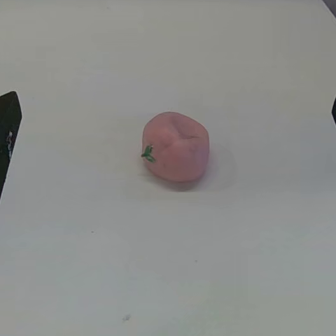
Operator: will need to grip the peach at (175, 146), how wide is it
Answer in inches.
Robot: About 2.1 in.
